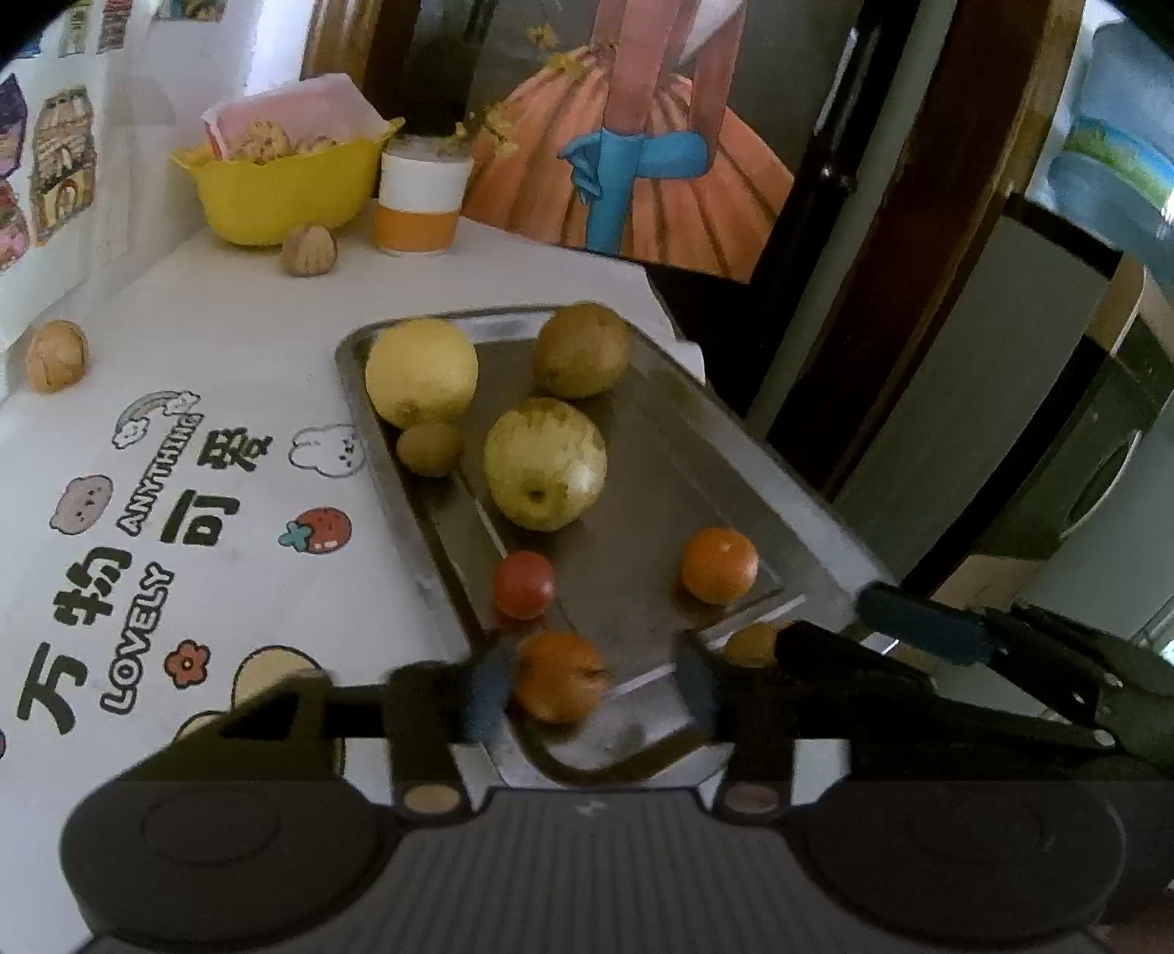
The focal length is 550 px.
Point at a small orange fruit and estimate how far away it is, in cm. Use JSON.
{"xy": [719, 561], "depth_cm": 21.1}
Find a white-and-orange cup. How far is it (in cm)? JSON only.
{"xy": [422, 187], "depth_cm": 38.4}
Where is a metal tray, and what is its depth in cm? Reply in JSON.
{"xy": [687, 468], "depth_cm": 28.9}
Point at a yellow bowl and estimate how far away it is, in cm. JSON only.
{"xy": [250, 203], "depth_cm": 32.5}
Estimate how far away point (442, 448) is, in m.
0.230
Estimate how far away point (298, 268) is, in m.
0.349
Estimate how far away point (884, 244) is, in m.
0.776
